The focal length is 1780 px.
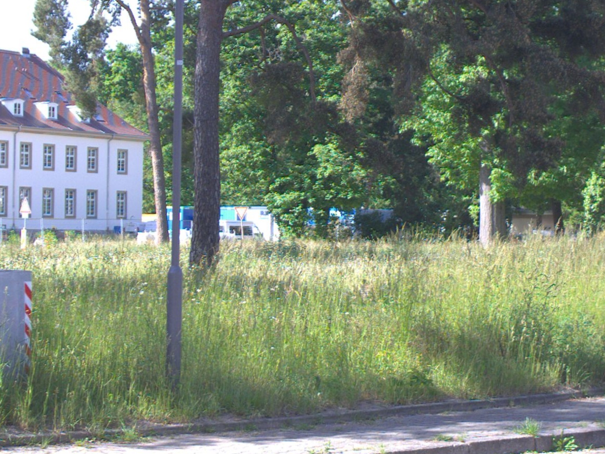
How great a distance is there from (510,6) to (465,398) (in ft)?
34.4

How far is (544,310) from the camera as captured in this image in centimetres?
1614

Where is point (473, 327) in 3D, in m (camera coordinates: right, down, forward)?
(1.52, 0.89, 15.91)

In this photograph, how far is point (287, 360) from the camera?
13885mm

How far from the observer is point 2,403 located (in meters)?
11.9

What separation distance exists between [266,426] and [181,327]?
996 mm

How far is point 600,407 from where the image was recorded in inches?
589

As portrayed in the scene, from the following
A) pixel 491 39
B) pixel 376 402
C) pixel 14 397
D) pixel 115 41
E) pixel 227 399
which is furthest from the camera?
pixel 115 41

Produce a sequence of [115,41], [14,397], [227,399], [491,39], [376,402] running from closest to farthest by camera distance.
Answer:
1. [14,397]
2. [227,399]
3. [376,402]
4. [491,39]
5. [115,41]

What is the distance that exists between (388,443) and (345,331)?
2.40m

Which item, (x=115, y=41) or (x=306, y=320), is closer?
(x=306, y=320)

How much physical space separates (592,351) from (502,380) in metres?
1.69

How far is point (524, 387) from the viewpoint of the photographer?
15068mm

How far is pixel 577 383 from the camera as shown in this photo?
15.7m

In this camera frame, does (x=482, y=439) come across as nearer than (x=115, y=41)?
Yes

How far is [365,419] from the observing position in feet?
44.3

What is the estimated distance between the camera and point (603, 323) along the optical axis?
53.8 ft

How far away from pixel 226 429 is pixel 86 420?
1088mm

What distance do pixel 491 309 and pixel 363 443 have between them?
358 centimetres

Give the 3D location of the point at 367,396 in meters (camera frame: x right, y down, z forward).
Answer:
(0.50, 1.30, 13.79)

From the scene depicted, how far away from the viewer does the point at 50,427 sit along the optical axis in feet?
39.1

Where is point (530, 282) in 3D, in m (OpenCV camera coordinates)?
(2.16, 0.52, 16.90)
